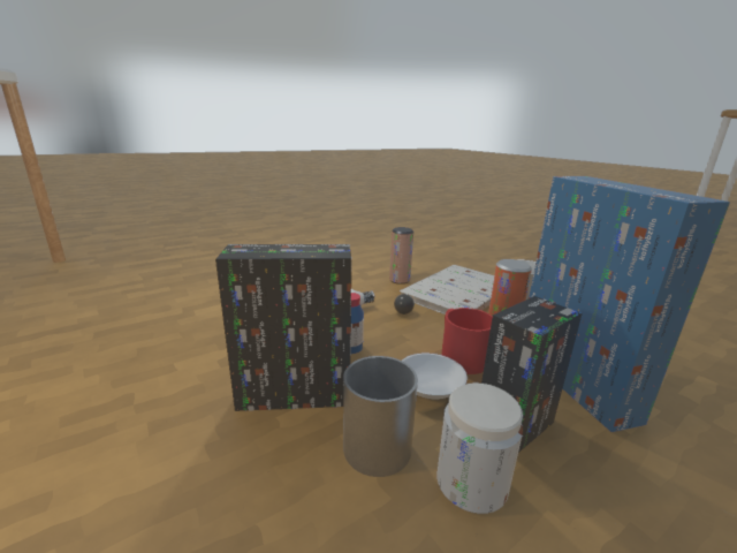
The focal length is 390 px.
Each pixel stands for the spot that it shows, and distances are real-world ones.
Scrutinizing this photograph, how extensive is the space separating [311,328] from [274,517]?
205 mm

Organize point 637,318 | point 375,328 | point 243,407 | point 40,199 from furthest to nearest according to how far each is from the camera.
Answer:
point 40,199 → point 375,328 → point 243,407 → point 637,318

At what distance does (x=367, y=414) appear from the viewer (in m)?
0.405

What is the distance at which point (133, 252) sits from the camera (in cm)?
112.1

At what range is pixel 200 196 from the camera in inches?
76.55

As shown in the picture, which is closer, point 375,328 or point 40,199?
point 375,328

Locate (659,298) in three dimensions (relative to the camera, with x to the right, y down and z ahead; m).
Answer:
(0.330, 0.026, 0.438)

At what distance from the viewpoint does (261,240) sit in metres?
1.273

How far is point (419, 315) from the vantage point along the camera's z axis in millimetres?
807

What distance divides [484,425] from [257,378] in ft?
0.971

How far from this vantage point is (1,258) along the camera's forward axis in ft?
3.439

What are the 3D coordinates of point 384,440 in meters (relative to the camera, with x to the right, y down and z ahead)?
(0.017, 0.177, 0.416)

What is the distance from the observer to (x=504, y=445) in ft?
1.191

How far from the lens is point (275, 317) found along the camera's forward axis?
479 mm

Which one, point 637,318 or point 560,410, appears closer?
point 637,318

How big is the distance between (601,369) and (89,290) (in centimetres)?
101.4

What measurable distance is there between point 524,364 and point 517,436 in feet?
0.281

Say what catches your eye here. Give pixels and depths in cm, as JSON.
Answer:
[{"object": "box", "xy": [623, 285], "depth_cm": 47.6}, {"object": "can", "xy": [401, 255], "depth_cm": 92.6}, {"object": "mug", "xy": [379, 421], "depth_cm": 40.6}]
